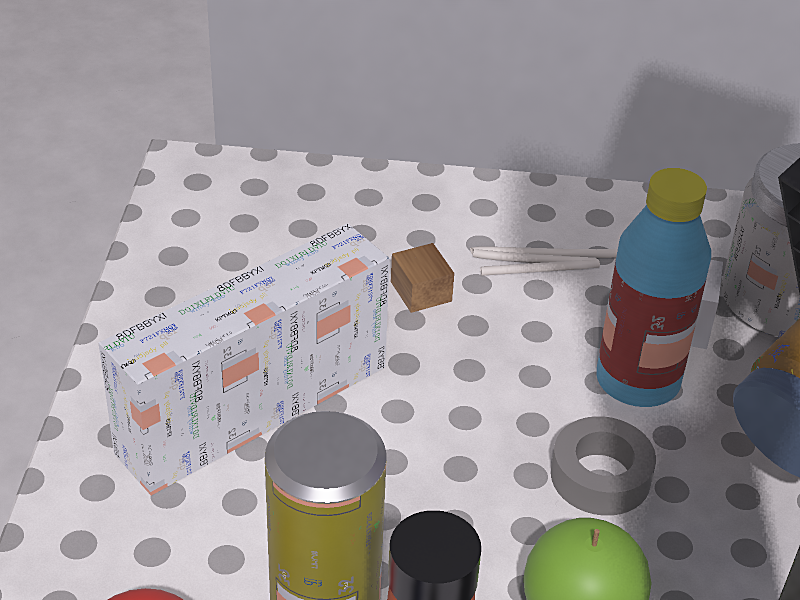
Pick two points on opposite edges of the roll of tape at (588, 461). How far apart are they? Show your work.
Real span ≈ 5.4 cm
Edge pixels: (553, 453), (652, 478)
Span in the image = √((652 − 553)² + (478 − 453)²) = 102 px
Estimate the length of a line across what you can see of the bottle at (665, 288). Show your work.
Real span ≈ 4.9 cm
Edge pixels: (612, 278), (701, 295)
Span in the image = √((701 − 612)² + (295 − 278)²) = 91 px
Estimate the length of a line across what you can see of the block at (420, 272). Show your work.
Real span ≈ 3.8 cm
Edge pixels: (414, 248), (430, 307)
Span in the image = √((430 − 414)² + (307 − 248)²) = 61 px
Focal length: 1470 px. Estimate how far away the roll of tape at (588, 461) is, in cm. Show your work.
Depth = focal length × real span ÷ span in the image = 1470 × 5.4 ÷ 102 = 77.8 cm
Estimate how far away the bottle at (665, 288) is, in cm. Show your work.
Depth = focal length × real span ÷ span in the image = 1470 × 4.9 ÷ 91 = 79.2 cm
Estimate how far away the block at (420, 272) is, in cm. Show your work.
Depth = focal length × real span ÷ span in the image = 1470 × 3.8 ÷ 61 = 91.6 cm
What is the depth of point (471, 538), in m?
0.480
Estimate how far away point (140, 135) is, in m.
2.097
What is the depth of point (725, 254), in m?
0.953
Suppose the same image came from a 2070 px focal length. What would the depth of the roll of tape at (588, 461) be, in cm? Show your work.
Depth = focal length × real span ÷ span in the image = 2070 × 5.4 ÷ 102 = 109.6 cm
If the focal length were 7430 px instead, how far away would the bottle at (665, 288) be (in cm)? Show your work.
Depth = focal length × real span ÷ span in the image = 7430 × 4.9 ÷ 91 = 400.1 cm
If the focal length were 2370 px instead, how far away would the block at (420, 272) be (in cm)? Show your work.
Depth = focal length × real span ÷ span in the image = 2370 × 3.8 ÷ 61 = 147.6 cm
